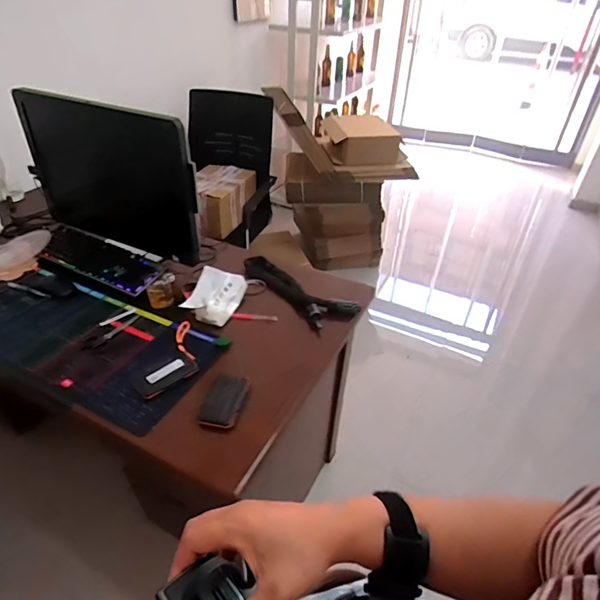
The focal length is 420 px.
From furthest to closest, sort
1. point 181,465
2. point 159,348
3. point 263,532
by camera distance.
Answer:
1. point 159,348
2. point 181,465
3. point 263,532

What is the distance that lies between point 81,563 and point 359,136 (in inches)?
81.74

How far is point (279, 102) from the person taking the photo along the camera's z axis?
1953mm

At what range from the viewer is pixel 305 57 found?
2.521 m

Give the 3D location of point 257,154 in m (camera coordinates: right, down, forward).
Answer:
(-0.217, -0.739, 2.146)

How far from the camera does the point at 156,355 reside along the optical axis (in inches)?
37.49

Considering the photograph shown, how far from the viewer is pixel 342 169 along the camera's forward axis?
2114mm

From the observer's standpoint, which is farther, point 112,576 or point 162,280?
point 112,576

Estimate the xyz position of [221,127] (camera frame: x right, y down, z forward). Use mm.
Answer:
(-396, -868, 2131)

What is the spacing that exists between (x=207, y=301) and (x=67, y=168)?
0.655 m

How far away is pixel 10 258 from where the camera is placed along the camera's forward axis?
1227mm

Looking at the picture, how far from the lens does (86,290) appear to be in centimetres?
113.1

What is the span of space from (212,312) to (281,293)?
199mm

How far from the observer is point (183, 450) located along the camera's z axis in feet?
2.532

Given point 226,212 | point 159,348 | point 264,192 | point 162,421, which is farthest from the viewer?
point 264,192

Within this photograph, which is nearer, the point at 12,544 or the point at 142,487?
the point at 142,487

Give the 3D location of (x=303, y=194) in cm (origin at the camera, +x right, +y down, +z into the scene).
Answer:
(1.8, -57.0, 228.3)

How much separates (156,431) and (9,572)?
1049mm

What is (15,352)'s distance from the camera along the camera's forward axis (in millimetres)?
928

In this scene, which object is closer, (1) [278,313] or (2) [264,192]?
(1) [278,313]

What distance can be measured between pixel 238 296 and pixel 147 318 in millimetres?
234

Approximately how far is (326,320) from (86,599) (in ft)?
4.276

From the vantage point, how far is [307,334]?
3.512 ft
